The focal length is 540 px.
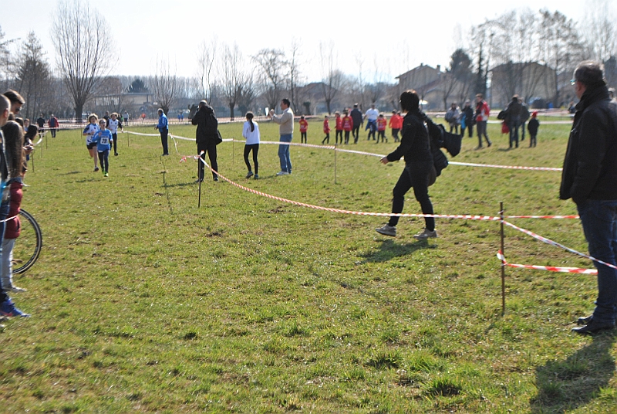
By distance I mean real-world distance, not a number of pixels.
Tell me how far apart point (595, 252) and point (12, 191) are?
6.09 metres

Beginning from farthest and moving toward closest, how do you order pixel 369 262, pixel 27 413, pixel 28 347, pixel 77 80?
pixel 77 80 > pixel 369 262 > pixel 28 347 > pixel 27 413

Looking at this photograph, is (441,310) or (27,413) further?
(441,310)

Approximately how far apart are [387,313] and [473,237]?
346cm

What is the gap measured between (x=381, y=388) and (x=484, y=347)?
123 cm

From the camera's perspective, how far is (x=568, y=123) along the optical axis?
35312 mm

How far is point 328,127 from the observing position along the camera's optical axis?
2867 cm

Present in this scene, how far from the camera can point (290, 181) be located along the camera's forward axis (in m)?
15.2

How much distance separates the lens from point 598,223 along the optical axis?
15.8 ft

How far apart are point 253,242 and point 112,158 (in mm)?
15931

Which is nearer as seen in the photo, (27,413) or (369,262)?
(27,413)

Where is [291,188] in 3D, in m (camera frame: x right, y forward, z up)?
(-0.45, 14.12, 0.49)

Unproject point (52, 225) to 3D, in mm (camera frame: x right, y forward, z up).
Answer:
(-4717, 9984, -349)

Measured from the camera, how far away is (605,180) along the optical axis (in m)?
4.74

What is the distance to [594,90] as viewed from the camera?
477 centimetres

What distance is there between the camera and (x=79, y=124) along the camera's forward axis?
51.5 metres

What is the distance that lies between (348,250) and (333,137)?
25.9 metres

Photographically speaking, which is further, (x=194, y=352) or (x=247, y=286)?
(x=247, y=286)

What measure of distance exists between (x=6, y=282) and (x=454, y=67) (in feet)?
256

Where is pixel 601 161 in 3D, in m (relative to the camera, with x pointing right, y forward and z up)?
(2.54, 4.70, 0.39)

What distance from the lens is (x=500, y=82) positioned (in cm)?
7469

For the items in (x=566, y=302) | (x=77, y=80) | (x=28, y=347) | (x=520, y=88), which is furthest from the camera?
(x=520, y=88)

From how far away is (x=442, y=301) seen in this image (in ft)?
19.5
